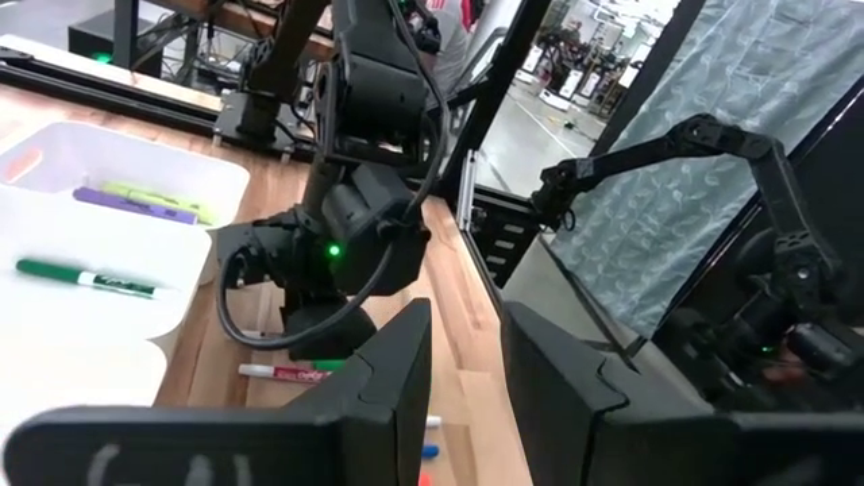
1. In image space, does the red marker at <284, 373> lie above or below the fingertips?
below
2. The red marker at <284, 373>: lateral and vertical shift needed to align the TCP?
15 centimetres to the left, then 19 centimetres down
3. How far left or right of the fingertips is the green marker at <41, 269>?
35 centimetres to the left
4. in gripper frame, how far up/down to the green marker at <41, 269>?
9 centimetres down
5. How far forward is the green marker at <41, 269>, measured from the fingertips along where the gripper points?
roughly 25 centimetres
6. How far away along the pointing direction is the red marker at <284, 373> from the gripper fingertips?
roughly 24 centimetres
